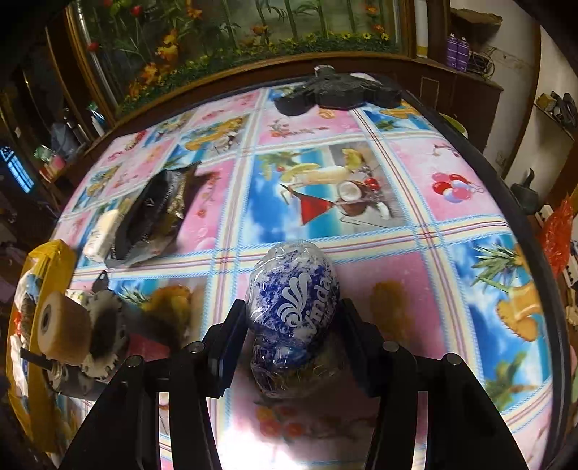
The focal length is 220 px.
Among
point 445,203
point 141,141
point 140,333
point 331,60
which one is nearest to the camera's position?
point 140,333

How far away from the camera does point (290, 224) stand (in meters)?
0.171

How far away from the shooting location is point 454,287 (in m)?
0.116

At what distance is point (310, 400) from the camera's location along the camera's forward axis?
0.101 meters

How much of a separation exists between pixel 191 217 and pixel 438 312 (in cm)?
21.4

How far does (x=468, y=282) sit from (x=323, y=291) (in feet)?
0.339

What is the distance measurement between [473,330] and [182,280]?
20.8 centimetres

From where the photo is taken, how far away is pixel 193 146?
290 millimetres

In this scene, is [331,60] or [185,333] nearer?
[185,333]

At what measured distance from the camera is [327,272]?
11.8 cm

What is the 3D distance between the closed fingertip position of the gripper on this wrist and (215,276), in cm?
6.5

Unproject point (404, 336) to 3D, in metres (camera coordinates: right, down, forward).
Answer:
(0.064, 0.051, 0.110)

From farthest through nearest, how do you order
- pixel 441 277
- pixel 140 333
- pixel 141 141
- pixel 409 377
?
pixel 141 141 → pixel 441 277 → pixel 140 333 → pixel 409 377

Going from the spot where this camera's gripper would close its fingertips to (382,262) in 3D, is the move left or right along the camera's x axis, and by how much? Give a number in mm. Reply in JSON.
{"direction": "right", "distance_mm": 58}

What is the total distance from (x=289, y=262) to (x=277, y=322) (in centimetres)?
3.3

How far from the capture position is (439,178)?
0.170 m

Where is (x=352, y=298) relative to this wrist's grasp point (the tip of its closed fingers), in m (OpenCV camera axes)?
(0.035, -0.006, 0.001)

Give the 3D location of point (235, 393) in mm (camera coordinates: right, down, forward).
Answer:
(-34, 85, 108)

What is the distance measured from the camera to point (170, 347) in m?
0.122

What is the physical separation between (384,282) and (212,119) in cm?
39.8

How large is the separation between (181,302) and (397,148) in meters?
0.253

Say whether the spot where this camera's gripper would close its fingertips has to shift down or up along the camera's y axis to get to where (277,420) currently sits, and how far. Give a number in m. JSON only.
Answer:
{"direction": "down", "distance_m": 0.059}

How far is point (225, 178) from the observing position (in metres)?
0.220

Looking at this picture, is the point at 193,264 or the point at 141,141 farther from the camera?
the point at 141,141

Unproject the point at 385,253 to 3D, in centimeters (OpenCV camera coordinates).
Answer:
(6.3, 0.4, 14.2)

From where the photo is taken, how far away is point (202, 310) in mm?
142

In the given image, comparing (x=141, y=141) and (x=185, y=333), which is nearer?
(x=185, y=333)
